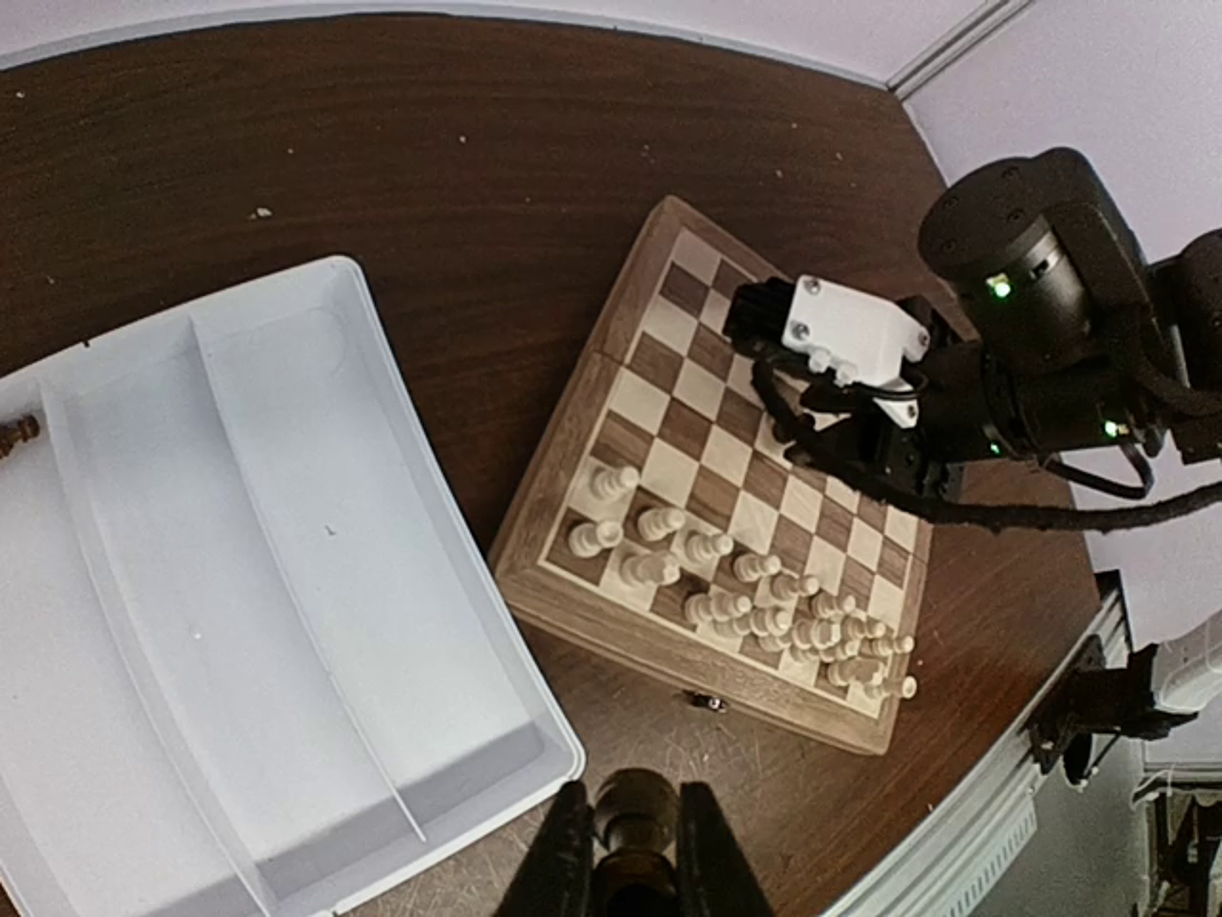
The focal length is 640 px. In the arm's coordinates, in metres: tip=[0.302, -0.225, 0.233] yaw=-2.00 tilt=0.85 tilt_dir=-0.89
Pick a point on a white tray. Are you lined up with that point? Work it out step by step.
White tray: pixel (273, 692)
Spot straight below the gripper: (628, 808)
Error right in the picture ~ -0.071 m
Error up in the picture ~ 0.005 m
Picture right, in the arm's axes = (cos(yaw), sin(yaw)) = (cos(-2.00), sin(-2.00)) = (-0.416, -0.909)
Picture up, in the arm's axes = (-sin(yaw), cos(yaw)) = (0.909, -0.416)
Move = error right * picture right + error up * picture up = -0.071 * (-0.416, -0.909) + 0.005 * (0.909, -0.416) = (0.034, 0.062) m
Goal = tip + move = (0.302, -0.225) + (0.034, 0.062) = (0.336, -0.163) m
Length of the move = sqrt(0.034**2 + 0.062**2) = 0.071 m
Lined up (within 0.02 m)? 0.071 >= 0.02, so no
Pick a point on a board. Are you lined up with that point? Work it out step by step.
Board: pixel (659, 402)
Spot straight below the gripper: (628, 808)
Error right in the picture ~ 0.114 m
Error up in the picture ~ 0.172 m
Picture right, in the arm's axes = (cos(yaw), sin(yaw)) = (cos(-2.00), sin(-2.00)) = (-0.416, -0.909)
Picture up, in the arm's axes = (-sin(yaw), cos(yaw)) = (0.909, -0.416)
Move = error right * picture right + error up * picture up = 0.114 * (-0.416, -0.909) + 0.172 * (0.909, -0.416) = (0.109, -0.175) m
Goal = tip + move = (0.302, -0.225) + (0.109, -0.175) = (0.411, -0.400) m
Length of the move = sqrt(0.109**2 + (-0.175)**2) = 0.206 m
Lined up (within 0.02 m)? 0.206 >= 0.02, so no
